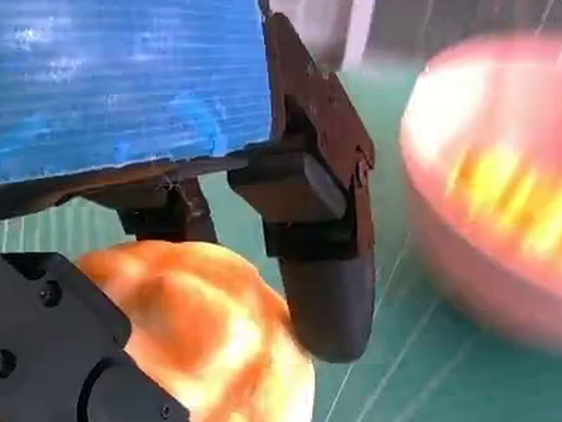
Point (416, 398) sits 0.28 m from the camera.
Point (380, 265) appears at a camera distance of 0.34 m.
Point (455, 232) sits 0.25 m from the camera.
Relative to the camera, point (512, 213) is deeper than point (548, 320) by 0.07 m.
